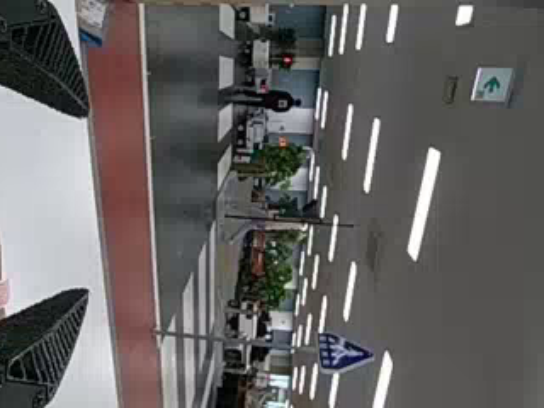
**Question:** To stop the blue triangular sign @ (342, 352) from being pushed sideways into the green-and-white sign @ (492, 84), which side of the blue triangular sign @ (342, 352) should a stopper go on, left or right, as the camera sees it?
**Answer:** Right

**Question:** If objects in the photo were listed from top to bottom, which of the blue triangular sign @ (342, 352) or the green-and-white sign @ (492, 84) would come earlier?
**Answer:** The green-and-white sign

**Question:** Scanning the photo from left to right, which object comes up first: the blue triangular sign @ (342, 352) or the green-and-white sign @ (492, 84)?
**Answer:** The blue triangular sign

